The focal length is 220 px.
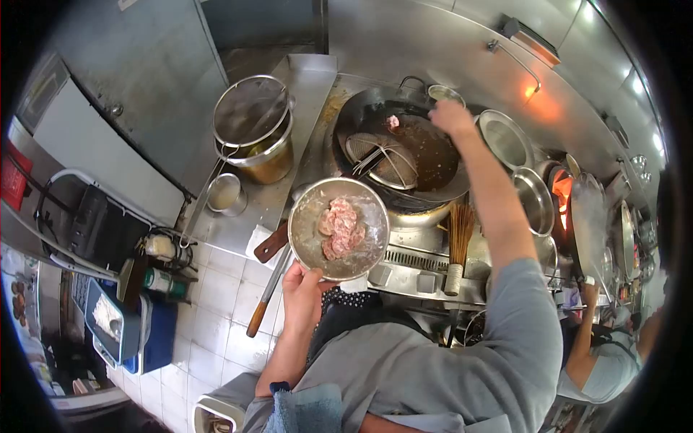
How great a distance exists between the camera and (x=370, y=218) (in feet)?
1.368

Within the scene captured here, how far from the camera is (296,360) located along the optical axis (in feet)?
1.067

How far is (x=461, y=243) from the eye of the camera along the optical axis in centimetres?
60.1

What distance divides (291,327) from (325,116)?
0.788m

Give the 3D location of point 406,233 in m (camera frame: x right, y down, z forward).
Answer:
(0.235, 0.047, 0.713)

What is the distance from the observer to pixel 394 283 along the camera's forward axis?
596 mm

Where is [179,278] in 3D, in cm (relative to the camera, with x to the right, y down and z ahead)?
(-107.6, 40.8, 120.4)

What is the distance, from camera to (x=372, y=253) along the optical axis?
1.307 feet

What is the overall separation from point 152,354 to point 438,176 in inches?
66.37

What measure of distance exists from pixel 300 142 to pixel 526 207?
842 mm

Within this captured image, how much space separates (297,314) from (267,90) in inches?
23.76

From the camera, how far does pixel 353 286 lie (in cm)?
56.2

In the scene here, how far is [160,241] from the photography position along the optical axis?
93.4 cm

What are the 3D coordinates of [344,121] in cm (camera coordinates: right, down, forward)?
(2.3, -27.1, 57.7)

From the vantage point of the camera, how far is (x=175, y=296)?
3.761 feet

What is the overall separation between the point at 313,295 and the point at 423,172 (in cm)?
46.5

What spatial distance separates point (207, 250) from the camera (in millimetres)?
1334
